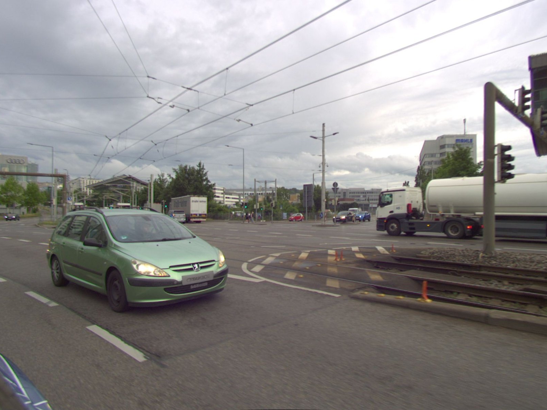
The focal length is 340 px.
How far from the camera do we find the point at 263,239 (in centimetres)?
1976

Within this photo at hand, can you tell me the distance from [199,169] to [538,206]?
66.4m

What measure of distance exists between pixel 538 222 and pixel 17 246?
2382cm

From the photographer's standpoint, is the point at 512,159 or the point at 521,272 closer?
the point at 521,272

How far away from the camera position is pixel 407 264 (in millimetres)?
11075

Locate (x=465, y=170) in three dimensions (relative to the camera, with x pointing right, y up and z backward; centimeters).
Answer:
(2174, 379, -3801)

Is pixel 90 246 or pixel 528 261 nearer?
pixel 90 246

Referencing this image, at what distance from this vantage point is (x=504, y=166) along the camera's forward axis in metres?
10.0

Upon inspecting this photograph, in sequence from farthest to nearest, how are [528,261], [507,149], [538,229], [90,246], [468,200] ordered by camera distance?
1. [468,200]
2. [538,229]
3. [507,149]
4. [528,261]
5. [90,246]

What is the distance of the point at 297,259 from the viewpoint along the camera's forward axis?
36.4ft

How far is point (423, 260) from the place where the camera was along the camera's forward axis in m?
11.2

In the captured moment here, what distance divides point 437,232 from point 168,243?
1703 cm

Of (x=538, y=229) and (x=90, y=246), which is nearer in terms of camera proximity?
(x=90, y=246)

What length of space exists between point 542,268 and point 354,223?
33.7 metres

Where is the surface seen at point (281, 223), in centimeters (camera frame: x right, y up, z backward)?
(127, -297, -5495)

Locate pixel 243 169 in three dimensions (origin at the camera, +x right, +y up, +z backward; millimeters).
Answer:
(-4615, 5393, -53068)

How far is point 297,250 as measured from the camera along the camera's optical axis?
1413 centimetres

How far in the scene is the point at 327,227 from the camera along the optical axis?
34719 mm

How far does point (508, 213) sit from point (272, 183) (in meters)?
55.0

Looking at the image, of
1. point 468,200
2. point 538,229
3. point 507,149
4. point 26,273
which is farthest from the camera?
point 468,200

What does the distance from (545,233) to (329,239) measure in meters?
10.3

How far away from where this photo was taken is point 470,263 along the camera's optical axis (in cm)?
1019

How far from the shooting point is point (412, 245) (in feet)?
49.0
